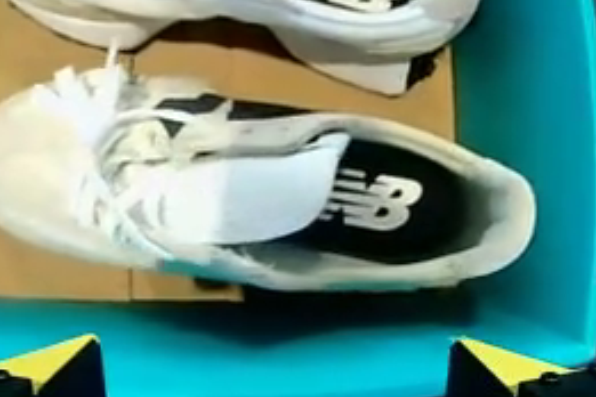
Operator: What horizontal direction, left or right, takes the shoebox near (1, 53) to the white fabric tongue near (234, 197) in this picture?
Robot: right
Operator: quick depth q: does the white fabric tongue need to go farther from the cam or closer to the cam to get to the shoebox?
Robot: farther
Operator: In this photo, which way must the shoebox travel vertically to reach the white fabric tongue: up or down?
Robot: down
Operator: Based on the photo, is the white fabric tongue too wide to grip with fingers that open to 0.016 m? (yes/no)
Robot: yes
